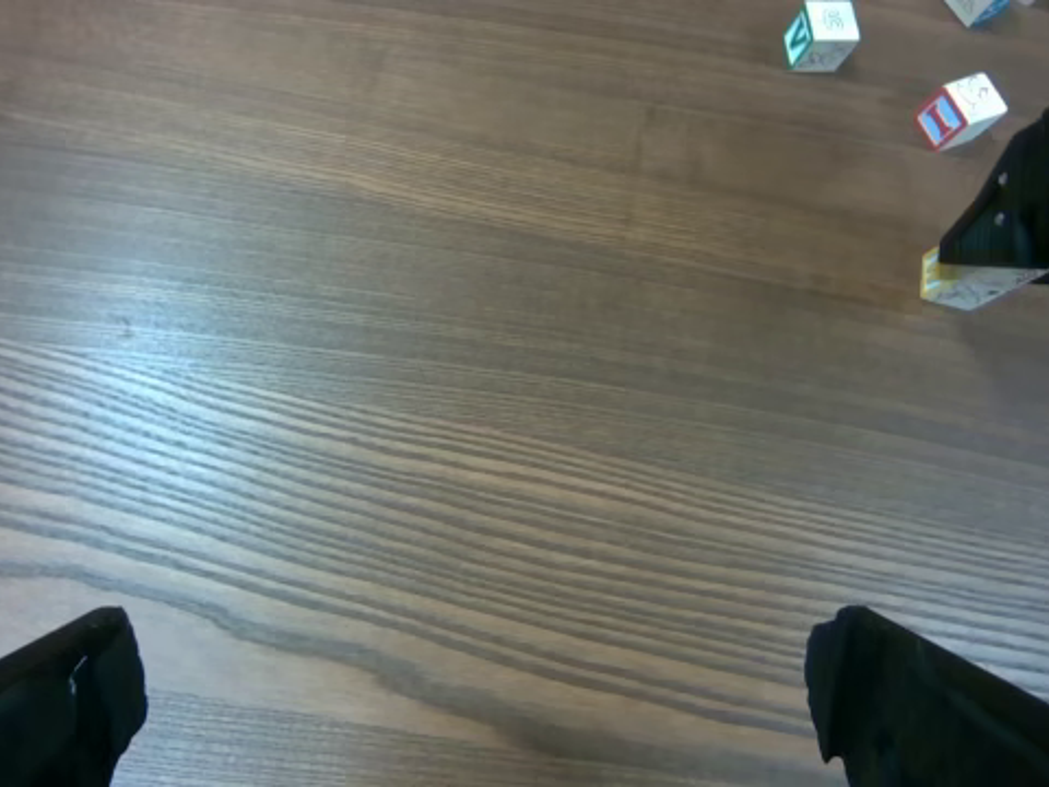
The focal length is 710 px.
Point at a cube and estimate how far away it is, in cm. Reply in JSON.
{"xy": [822, 33], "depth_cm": 42.7}
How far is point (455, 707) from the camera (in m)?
0.34
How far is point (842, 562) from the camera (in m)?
0.37
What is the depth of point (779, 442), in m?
0.39
